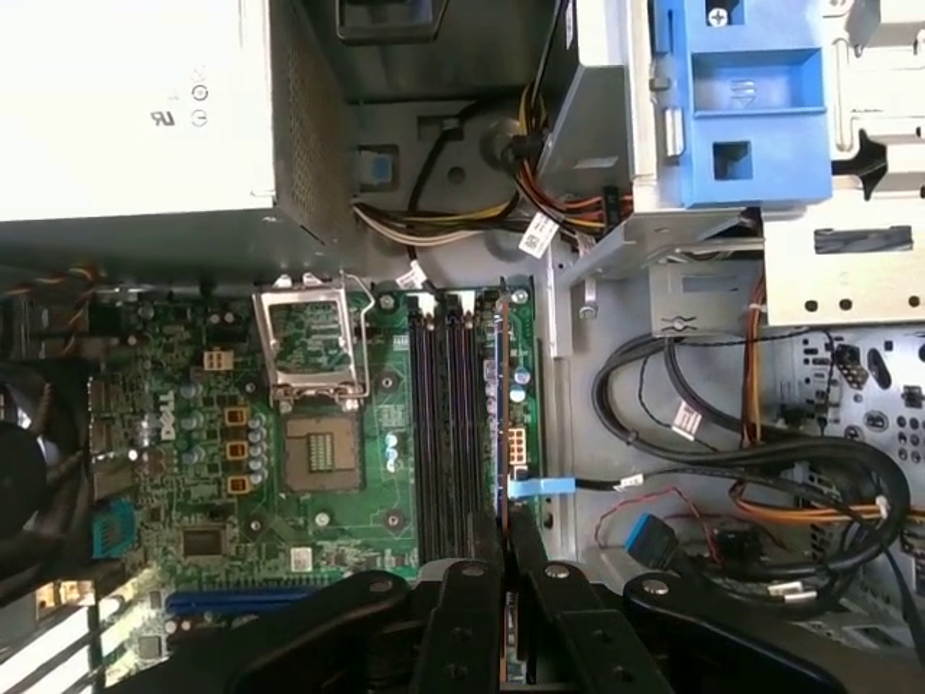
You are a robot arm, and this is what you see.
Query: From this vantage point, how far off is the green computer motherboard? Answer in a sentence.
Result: The distance from the camera to the green computer motherboard is 30.7 cm.
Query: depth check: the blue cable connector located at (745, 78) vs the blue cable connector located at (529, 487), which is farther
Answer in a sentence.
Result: When the blue cable connector located at (745, 78) and the blue cable connector located at (529, 487) are compared by camera distance, the farther is the blue cable connector located at (529, 487).
